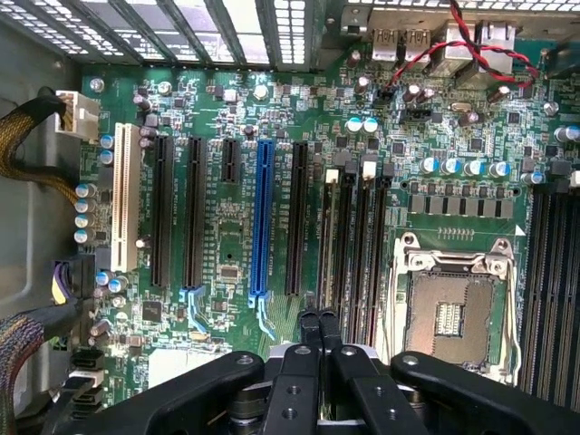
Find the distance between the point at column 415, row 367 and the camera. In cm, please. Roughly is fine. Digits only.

10

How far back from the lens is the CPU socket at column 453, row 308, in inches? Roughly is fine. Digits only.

8

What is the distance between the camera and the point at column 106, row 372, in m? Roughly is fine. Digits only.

0.22

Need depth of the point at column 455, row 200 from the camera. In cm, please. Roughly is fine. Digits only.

21

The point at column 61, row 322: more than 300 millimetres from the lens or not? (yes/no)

no

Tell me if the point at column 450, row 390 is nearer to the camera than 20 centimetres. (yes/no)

yes

